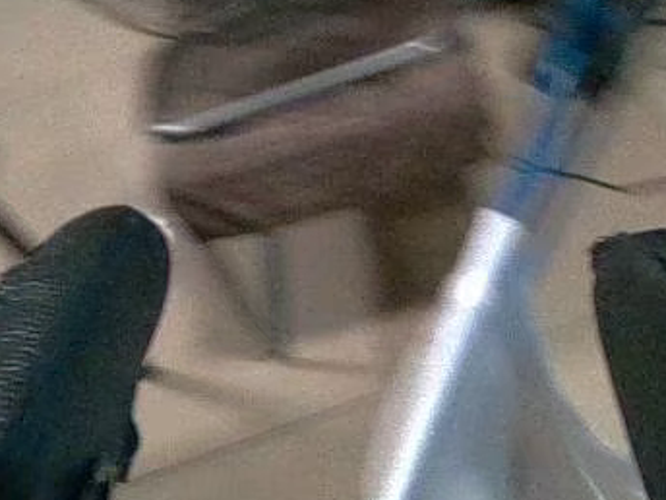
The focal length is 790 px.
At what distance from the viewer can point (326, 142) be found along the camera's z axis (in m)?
0.91

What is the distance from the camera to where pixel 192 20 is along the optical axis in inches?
40.40

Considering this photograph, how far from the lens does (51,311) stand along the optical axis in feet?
0.23

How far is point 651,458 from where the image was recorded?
0.09m

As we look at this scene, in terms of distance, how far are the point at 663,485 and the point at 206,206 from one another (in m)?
0.88

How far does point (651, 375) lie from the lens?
0.09 metres

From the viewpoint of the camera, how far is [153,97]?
0.99 metres

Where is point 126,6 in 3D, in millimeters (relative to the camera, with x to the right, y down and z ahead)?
(-247, -290, 913)

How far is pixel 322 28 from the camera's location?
3.303 ft

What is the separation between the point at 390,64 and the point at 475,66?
0.328 ft

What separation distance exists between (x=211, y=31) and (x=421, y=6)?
0.29 m

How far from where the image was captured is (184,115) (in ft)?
3.13

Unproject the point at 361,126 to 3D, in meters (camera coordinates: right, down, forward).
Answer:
(0.032, -0.142, 0.904)

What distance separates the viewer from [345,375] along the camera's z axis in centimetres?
117.4

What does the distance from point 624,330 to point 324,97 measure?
33.19 inches

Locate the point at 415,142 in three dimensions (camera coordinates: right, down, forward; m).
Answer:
(0.096, -0.126, 0.925)

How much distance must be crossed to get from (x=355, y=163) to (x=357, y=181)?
28mm

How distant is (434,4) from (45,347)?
98.6 cm

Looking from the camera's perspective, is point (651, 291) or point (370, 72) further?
point (370, 72)
